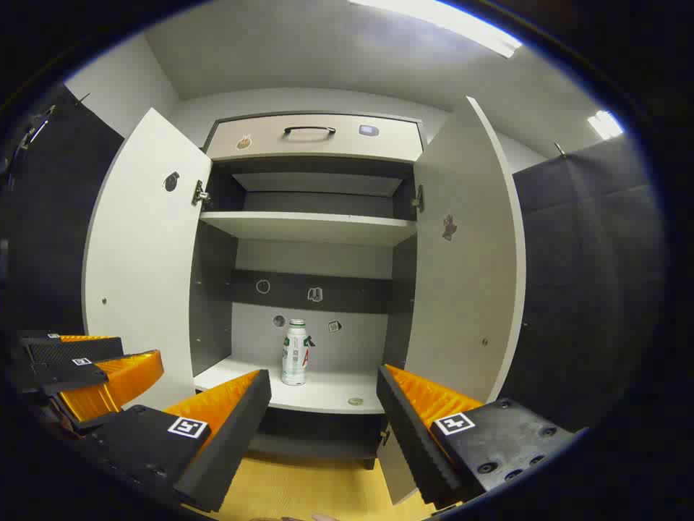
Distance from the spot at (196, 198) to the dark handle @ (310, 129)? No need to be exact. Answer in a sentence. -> The segment joining the dark handle @ (310, 129) and the spot at (196, 198) has a length of 31 cm.
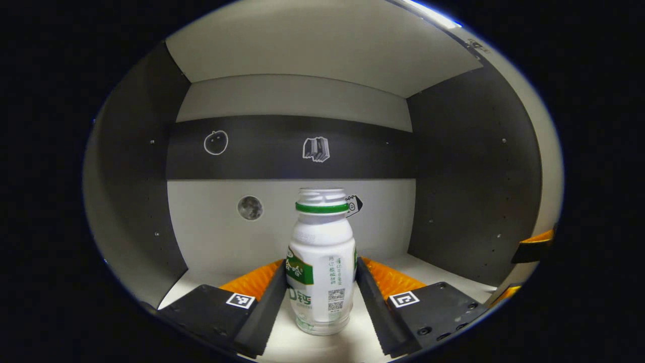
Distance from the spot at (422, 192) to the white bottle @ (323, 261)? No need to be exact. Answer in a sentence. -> The segment joining the white bottle @ (323, 261) and the spot at (422, 192) has a length of 30 cm.
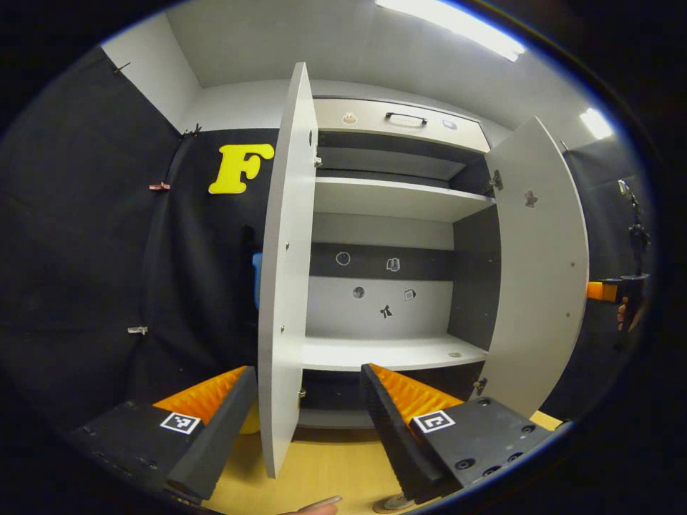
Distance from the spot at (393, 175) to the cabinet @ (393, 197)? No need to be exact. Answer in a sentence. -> The segment joining the cabinet @ (393, 197) and the spot at (393, 175) has a length of 27 cm.
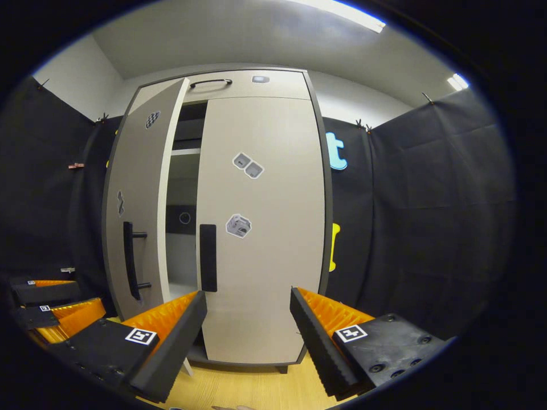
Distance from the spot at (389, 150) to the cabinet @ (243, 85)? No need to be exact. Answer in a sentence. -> The segment joining the cabinet @ (243, 85) and the spot at (389, 150) has a length of 93 cm.
